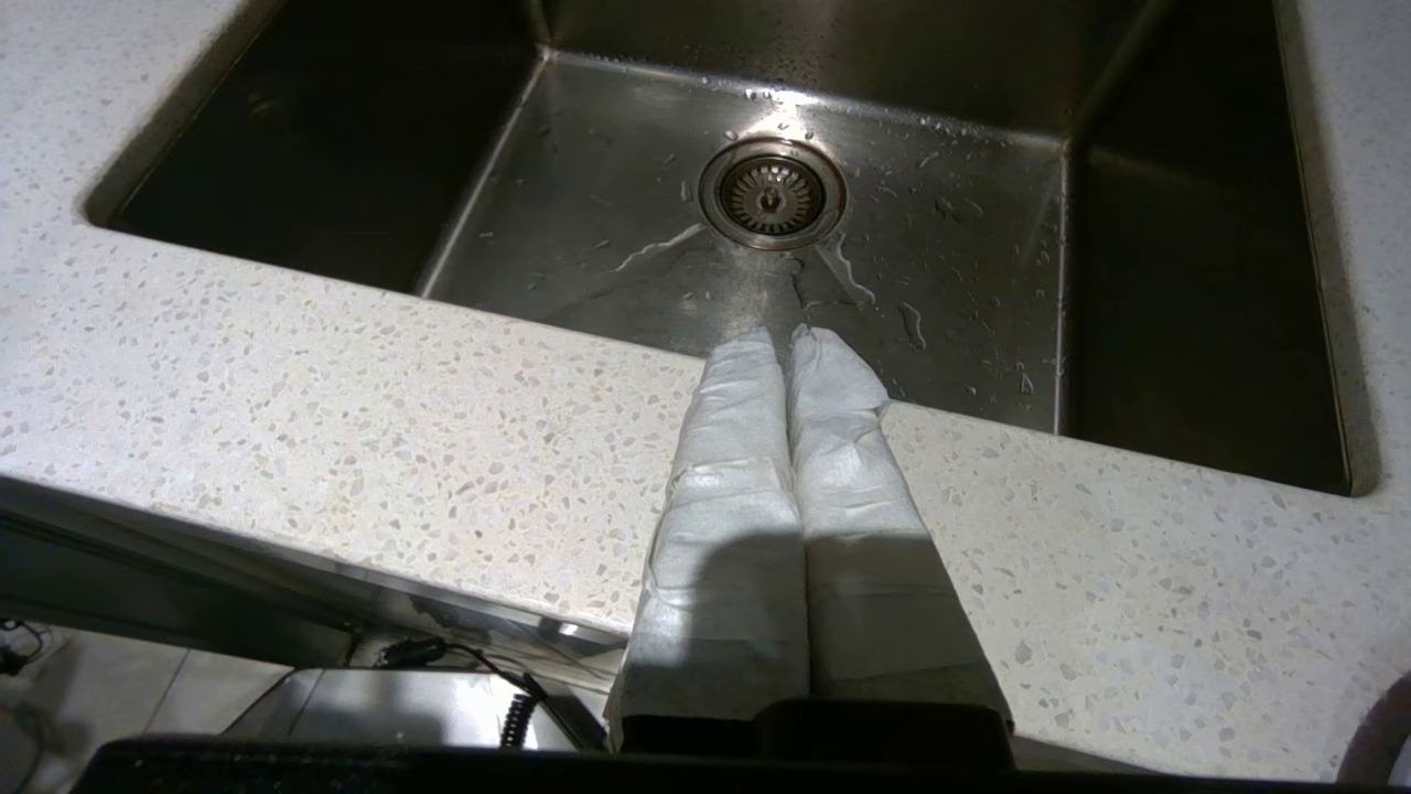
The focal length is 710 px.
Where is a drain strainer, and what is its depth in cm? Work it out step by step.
Position in the image: (772, 183)
Edges: (700, 194), (842, 194)
Apparent span = 842 - 700 = 142 px
Real span: about 12.2 cm
Distance = focal length * real span / apparent span = 710 * 12.2 / 142 = 61.0 cm
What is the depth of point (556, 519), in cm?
23.9
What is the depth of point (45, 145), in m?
0.305
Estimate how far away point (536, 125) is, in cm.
64.3
